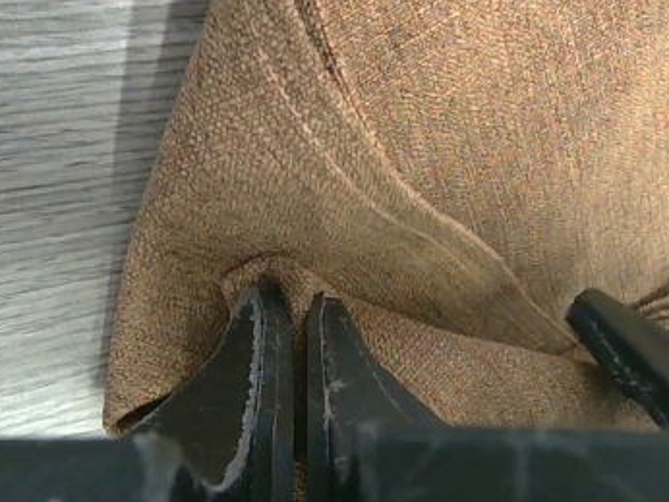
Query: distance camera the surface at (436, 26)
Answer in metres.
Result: Approximately 0.144 m.
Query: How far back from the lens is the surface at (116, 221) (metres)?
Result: Approximately 0.131 m.
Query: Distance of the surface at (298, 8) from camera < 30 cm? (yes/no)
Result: Yes.
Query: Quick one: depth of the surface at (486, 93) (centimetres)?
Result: Approximately 15.8 cm.
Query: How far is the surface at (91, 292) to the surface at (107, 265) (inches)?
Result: Approximately 0.2 in.
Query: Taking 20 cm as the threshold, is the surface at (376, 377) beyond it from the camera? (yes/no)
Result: No.
